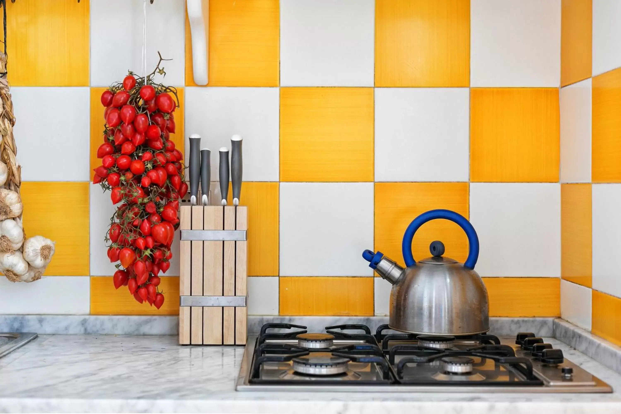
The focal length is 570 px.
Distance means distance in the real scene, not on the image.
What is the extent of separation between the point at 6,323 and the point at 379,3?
1.30 m

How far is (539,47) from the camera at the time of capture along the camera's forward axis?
5.00 feet

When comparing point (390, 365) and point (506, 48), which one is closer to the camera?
point (390, 365)

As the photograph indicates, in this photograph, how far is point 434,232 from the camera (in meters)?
1.52

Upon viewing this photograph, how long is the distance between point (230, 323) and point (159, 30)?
2.61 feet

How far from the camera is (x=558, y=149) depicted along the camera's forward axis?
5.00 feet

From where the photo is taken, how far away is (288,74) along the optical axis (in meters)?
1.52

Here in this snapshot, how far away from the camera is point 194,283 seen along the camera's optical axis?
4.50ft

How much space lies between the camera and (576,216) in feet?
4.72

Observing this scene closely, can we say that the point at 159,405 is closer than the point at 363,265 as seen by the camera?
Yes

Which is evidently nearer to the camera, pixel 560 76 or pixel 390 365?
pixel 390 365

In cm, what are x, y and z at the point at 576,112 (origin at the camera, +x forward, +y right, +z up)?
(143, 67, 24)

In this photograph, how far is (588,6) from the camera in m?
1.37

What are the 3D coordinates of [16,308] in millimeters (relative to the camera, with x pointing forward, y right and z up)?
(1513, -783, -269)

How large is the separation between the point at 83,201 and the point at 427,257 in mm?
925

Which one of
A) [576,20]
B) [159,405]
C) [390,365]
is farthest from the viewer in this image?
[576,20]

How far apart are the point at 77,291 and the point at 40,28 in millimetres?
711

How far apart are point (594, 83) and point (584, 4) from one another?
21 centimetres

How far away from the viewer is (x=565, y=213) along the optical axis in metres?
1.50

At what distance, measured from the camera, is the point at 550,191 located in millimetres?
1525

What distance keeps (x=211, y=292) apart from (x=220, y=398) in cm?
40

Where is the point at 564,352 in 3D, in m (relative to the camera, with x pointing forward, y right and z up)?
(1.34, 0.60, -0.34)

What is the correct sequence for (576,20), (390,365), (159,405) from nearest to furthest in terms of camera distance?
1. (159,405)
2. (390,365)
3. (576,20)
